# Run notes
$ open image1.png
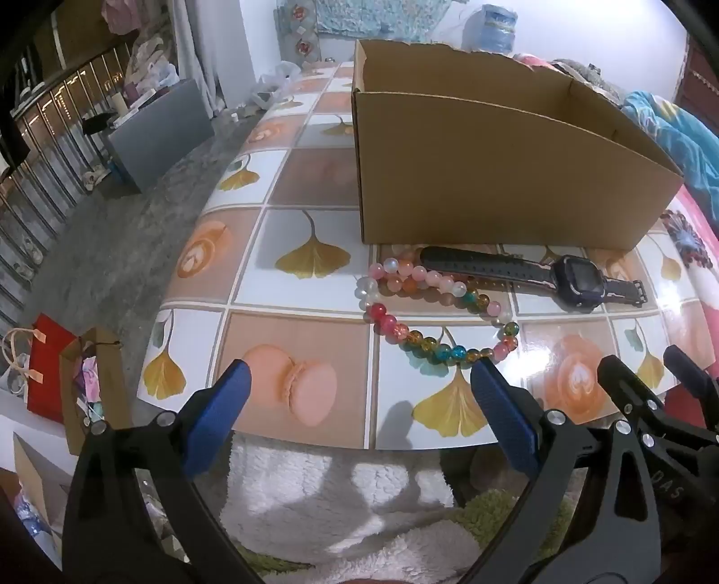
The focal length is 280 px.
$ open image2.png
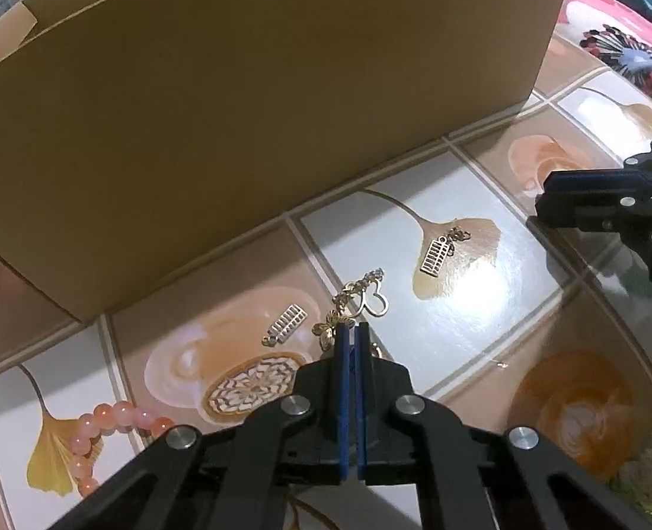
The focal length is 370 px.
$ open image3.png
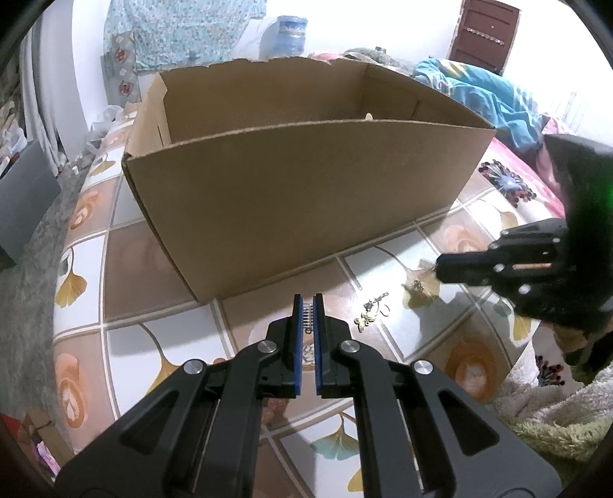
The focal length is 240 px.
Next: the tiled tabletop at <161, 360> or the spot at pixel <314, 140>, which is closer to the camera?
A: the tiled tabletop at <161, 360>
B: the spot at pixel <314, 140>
B: the spot at pixel <314, 140>
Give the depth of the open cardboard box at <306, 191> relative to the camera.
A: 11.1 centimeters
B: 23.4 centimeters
A: 11.1 centimeters
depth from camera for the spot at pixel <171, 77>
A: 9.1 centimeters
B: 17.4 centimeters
B: 17.4 centimeters
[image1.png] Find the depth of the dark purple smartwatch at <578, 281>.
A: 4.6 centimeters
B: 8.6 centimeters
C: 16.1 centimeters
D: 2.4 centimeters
C: 16.1 centimeters
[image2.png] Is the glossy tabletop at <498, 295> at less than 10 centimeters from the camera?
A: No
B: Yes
A: No
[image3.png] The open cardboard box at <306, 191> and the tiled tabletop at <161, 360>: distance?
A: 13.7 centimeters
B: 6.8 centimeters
A: 13.7 centimeters
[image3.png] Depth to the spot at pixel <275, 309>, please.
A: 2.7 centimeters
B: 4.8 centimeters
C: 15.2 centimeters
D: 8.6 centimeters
C: 15.2 centimeters
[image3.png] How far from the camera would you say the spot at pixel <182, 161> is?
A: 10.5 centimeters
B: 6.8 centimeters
B: 6.8 centimeters
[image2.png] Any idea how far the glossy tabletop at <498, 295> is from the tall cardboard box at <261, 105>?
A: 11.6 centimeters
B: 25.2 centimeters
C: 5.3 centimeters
A: 11.6 centimeters
